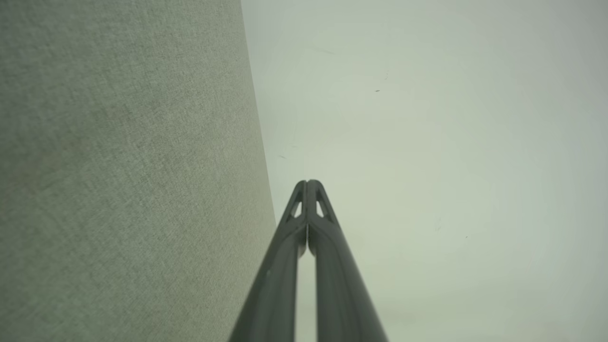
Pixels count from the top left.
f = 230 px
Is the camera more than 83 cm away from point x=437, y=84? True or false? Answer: false
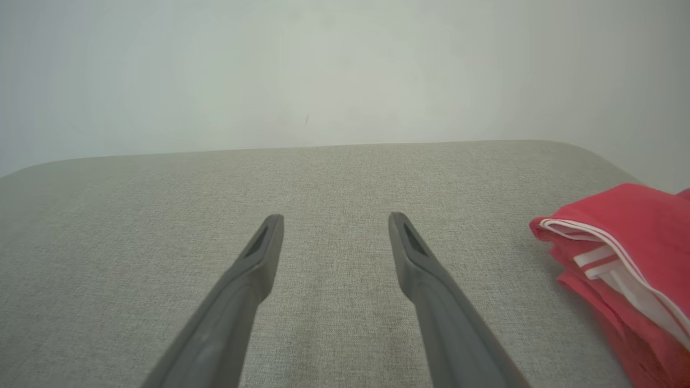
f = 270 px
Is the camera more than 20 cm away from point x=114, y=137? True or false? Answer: true
